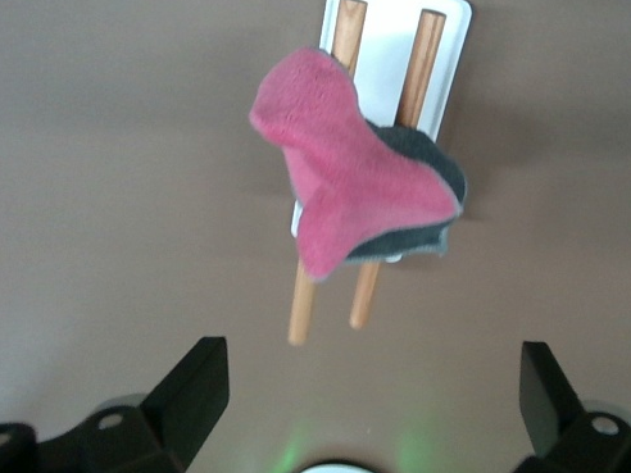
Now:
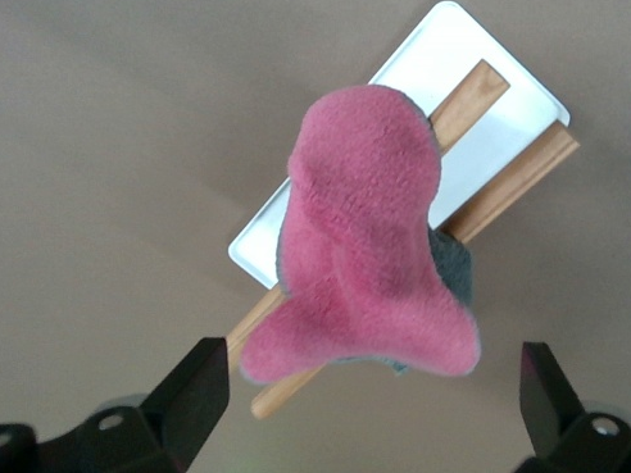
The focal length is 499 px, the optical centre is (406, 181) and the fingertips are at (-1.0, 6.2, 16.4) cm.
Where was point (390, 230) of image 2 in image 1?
[322, 125]
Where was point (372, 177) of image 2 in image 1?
[298, 100]
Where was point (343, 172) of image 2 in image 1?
[279, 105]
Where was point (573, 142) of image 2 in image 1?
[439, 18]
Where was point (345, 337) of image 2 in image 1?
[347, 214]
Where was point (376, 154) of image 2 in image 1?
[297, 86]
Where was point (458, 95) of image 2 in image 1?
[339, 27]
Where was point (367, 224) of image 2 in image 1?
[304, 127]
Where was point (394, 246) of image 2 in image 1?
[330, 135]
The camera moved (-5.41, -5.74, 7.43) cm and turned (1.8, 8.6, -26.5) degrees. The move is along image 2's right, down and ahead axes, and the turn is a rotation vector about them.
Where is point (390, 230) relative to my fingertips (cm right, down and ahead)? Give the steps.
Match in image 1: (322, 125)
Lens distortion: small
Corrected for the turn = (322, 125) rotated by (-1.8, -8.6, 26.5) degrees = (277, 89)
Disparity in y = 89 - 230 = -141 px
Pixels from centre = 89 - 181 = -92 px
Depth = (focal length * move down - pixels from centre * move ahead) / disparity = (499 * (-5.74) - (-92) * 7.43) / (-141) = (-2864.26 - (-683.56)) / (-141) = -2180.7 / (-141) = 15.5 cm
Right of the camera = (x - centre x) * depth / focal length = (390 - 406) * 15.5 / 499 = -0.5 cm
Down from the camera = (y - centre y) * depth / focal length = (230 - 181) * 15.5 / 499 = 1.5 cm
Offset = (right, down, depth) - fingertips = (-0.5, 1.5, 15.5) - (-1.0, 6.2, 16.4) = (0.5, -4.7, -0.9) cm
Between the fingers? no
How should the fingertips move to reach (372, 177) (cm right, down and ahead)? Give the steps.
Match in image 1: (298, 100)
Lens distortion: small
Corrected for the turn = (298, 100) rotated by (-1.8, -8.6, 26.5) degrees = (267, 54)
Disparity in y = 54 - 177 = -123 px
Pixels from centre = 54 - 181 = -127 px
Depth = (focal length * move down - pixels from centre * move ahead) / disparity = (499 * (-5.74) - (-127) * 7.43) / (-123) = (-2864.26 - (-943.61)) / (-123) = -1920.65 / (-123) = 15.6 cm
Right of the camera = (x - centre x) * depth / focal length = (372 - 406) * 15.6 / 499 = -1.1 cm
Down from the camera = (y - centre y) * depth / focal length = (177 - 181) * 15.6 / 499 = -0.1 cm
Offset = (right, down, depth) - fingertips = (-1.1, -0.1, 15.6) - (-1.0, 6.2, 16.4) = (-0.1, -6.3, -0.8) cm
Between the fingers? no
